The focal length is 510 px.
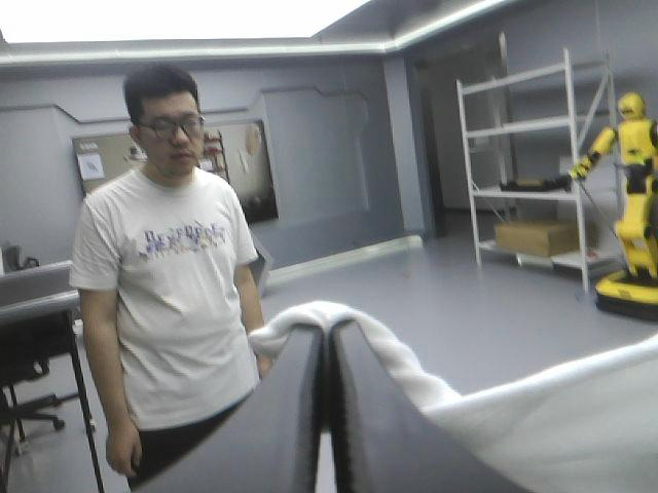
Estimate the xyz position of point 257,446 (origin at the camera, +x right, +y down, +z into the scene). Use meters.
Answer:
(-0.009, 0.030, 0.069)

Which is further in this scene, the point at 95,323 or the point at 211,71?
the point at 211,71

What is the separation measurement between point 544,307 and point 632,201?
41.08 inches

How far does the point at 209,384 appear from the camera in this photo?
128.5 cm

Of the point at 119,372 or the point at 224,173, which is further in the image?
the point at 224,173

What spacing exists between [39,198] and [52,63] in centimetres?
115.2

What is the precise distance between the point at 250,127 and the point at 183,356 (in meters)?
4.069

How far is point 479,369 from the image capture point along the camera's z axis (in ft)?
10.413

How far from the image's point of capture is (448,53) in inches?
211.77

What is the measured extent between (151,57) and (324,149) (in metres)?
1.921

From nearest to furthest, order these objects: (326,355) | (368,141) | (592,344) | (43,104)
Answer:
(326,355), (592,344), (43,104), (368,141)

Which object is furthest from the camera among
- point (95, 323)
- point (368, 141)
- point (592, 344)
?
point (368, 141)

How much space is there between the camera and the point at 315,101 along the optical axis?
5439 millimetres

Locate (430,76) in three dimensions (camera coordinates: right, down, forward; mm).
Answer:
(1169, -1616, 5678)

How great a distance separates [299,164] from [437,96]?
5.651ft

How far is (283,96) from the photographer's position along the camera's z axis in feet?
17.382

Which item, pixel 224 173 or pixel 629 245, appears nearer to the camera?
pixel 629 245

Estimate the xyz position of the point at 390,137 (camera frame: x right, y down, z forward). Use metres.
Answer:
(0.747, -0.971, 5.840)

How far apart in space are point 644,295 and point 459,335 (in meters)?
1.250

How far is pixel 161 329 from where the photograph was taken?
1215mm

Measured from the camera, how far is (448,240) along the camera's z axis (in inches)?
246.29

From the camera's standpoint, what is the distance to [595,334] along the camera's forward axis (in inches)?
134.02

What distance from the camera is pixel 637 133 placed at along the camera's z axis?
3171 millimetres
